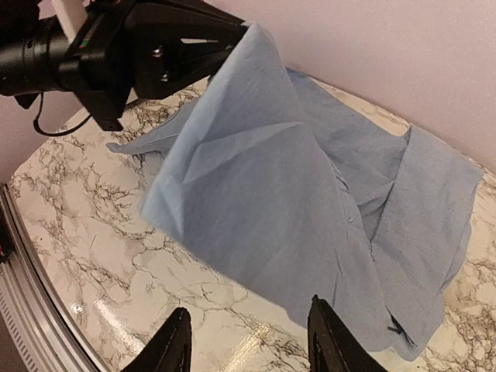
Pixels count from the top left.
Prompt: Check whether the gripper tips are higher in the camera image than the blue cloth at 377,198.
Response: No

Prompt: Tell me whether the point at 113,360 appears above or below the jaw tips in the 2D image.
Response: Below

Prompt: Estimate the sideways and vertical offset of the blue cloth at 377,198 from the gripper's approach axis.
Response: Right: 22.5 cm, down: 10.9 cm

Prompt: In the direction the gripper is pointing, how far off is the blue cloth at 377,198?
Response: 28.9 cm

